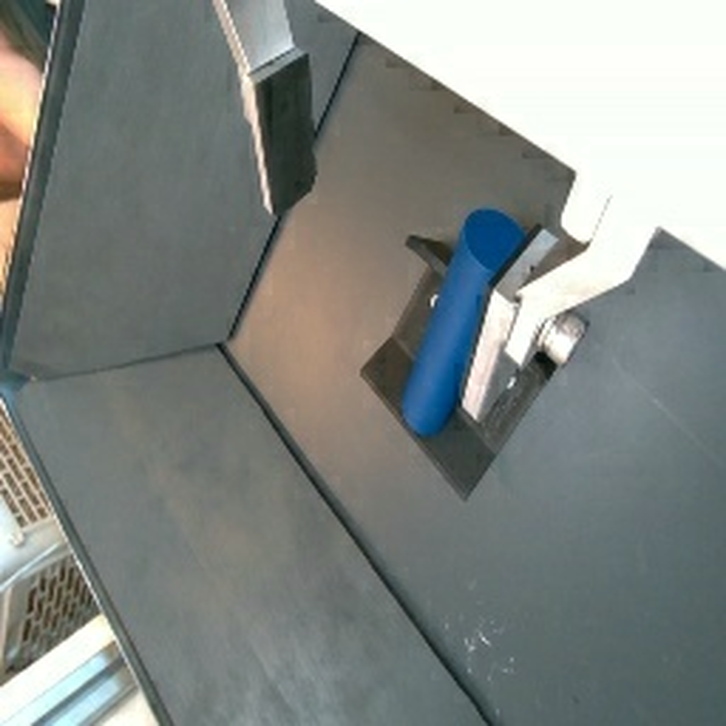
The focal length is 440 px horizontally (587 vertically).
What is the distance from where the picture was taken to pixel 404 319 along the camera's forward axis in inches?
15.52

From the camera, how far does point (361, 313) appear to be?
0.42m

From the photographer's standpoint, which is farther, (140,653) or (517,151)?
(140,653)

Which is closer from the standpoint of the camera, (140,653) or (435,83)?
(435,83)

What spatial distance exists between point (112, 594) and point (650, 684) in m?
0.47

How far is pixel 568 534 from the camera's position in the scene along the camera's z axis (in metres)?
0.35

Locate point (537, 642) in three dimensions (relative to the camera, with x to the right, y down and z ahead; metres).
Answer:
(0.153, 0.176, 0.369)

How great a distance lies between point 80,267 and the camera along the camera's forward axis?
45.3cm

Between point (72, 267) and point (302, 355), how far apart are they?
0.808ft

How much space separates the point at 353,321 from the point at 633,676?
31.4cm

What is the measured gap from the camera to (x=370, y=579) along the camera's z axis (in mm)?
428

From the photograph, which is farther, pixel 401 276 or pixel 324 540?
pixel 324 540

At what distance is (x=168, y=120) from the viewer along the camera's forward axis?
40.3 centimetres

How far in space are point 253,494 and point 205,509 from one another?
0.05 metres

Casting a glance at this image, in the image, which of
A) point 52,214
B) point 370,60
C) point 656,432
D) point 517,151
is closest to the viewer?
point 656,432

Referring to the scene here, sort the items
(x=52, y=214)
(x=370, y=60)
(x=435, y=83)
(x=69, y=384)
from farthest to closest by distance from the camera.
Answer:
1. (x=69, y=384)
2. (x=52, y=214)
3. (x=370, y=60)
4. (x=435, y=83)

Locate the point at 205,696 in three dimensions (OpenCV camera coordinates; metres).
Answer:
(-0.134, 0.224, 0.393)

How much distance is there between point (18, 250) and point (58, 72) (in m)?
0.15

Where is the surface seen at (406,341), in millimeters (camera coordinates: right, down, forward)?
(46, -14, 396)

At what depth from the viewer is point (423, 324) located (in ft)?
1.26

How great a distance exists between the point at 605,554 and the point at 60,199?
0.54 metres

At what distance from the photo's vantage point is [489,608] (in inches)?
15.23

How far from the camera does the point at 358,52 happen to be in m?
0.40
